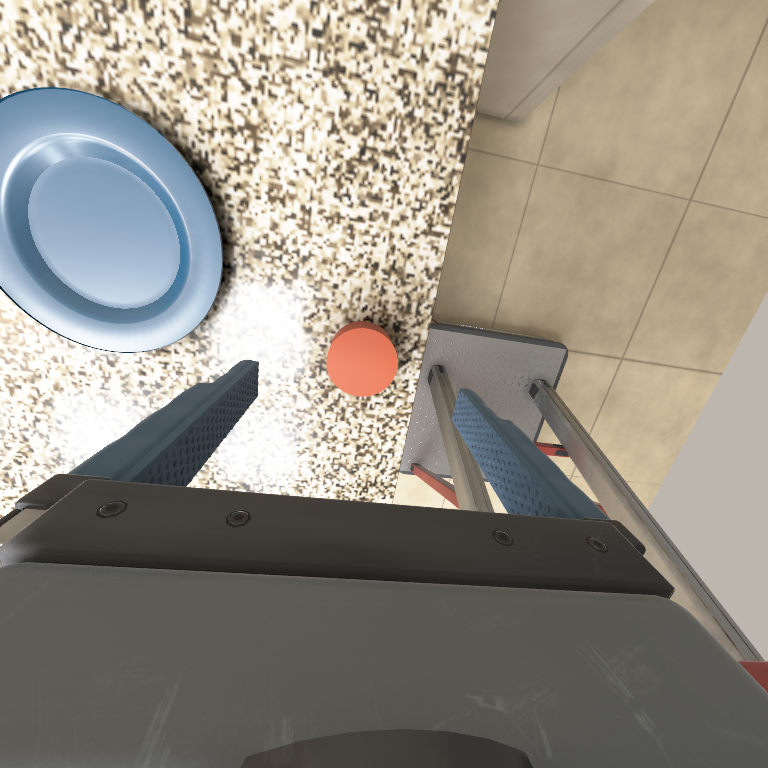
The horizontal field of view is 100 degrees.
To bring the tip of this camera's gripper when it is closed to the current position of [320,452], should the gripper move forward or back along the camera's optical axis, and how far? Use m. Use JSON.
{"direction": "forward", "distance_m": 0.127}

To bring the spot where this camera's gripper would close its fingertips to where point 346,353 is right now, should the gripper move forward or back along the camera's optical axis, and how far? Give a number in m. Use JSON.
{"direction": "forward", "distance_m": 0.055}

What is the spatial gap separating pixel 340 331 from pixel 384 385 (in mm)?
61

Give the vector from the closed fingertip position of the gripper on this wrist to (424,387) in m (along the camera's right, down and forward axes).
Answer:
(0.158, 0.007, 0.912)

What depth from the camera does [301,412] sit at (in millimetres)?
317

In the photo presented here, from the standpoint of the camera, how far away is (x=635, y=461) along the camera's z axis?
1.546m

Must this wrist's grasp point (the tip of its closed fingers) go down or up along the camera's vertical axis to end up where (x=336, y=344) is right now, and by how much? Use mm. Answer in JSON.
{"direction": "up", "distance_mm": 38}

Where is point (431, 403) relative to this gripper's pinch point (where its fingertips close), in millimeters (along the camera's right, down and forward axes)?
(187, 65, 936)

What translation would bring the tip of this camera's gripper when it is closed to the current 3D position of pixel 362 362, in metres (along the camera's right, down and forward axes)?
(-0.003, -0.023, 0.059)

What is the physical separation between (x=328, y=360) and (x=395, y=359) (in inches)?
2.21

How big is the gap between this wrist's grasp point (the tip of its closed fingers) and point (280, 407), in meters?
0.138

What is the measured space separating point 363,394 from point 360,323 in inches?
2.45

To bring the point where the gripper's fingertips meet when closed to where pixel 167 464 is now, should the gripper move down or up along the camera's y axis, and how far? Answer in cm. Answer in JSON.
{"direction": "down", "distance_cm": 2.1}

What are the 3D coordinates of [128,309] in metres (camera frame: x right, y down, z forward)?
(-0.215, -0.063, 0.266)

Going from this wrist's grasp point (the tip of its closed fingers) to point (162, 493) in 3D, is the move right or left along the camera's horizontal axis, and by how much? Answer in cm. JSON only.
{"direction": "left", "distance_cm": 3.3}

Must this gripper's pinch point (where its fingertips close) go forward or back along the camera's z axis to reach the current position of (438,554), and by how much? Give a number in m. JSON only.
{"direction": "back", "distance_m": 0.142}

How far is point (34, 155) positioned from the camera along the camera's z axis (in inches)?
8.78

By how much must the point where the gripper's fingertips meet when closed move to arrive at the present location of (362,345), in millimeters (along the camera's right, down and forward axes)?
(-2, -37, 54)

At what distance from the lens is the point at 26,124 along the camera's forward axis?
0.704 ft

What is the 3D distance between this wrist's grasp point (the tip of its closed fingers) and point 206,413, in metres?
0.097
